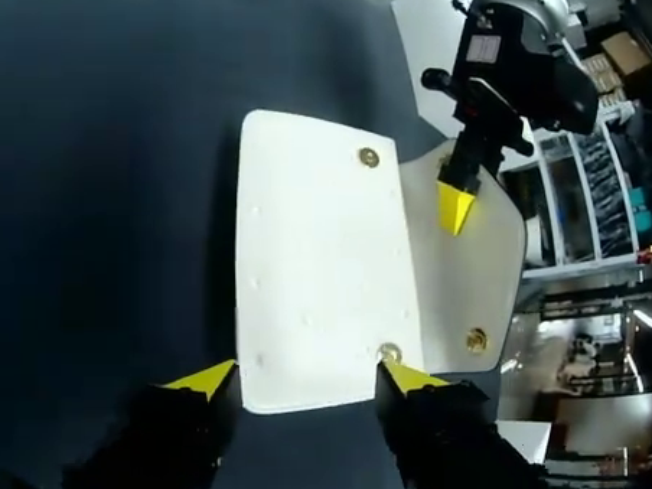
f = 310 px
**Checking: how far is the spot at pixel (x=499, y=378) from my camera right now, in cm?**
55.5 cm

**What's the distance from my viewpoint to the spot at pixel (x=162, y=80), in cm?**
20.5 cm

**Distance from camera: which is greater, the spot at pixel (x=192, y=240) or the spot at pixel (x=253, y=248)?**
the spot at pixel (x=192, y=240)

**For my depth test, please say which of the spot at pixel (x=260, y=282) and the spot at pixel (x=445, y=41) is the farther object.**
the spot at pixel (x=445, y=41)

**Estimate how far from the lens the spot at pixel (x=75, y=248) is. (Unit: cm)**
15.1 cm

